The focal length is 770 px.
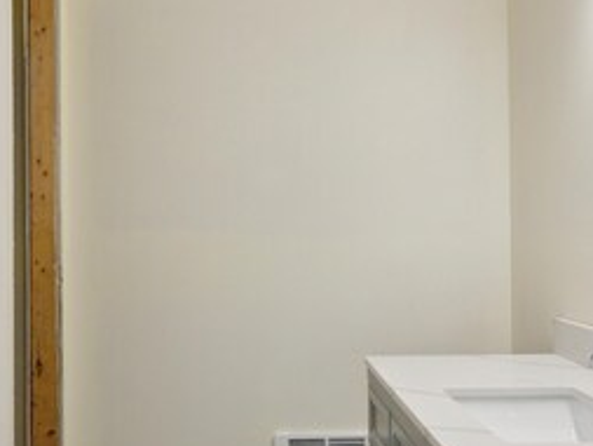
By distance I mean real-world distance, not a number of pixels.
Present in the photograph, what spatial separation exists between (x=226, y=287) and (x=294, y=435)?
55cm

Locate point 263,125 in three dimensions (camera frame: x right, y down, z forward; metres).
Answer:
(-0.11, -0.33, 2.60)

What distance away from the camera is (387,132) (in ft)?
8.63

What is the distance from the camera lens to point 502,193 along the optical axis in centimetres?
266

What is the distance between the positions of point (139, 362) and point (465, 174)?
4.16 ft

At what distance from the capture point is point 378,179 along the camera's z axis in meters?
2.62

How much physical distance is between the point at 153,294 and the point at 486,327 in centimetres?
113

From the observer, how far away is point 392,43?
2639mm

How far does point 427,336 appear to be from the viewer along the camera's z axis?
104 inches

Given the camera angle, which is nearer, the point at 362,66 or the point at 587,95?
the point at 587,95

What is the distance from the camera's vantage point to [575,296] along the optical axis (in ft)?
6.99

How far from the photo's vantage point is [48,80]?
2.44 meters

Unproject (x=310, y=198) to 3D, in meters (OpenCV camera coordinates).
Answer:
(0.05, -0.08, 2.60)

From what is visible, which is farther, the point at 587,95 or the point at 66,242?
the point at 66,242

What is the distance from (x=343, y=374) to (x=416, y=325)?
297mm

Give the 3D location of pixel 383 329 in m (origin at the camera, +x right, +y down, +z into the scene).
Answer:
(0.29, 0.36, 2.62)

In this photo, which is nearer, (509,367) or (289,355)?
(509,367)

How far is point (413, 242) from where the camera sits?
263cm

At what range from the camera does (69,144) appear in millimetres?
2534

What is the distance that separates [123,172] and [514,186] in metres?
1.32

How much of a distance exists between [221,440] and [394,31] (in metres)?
1.50
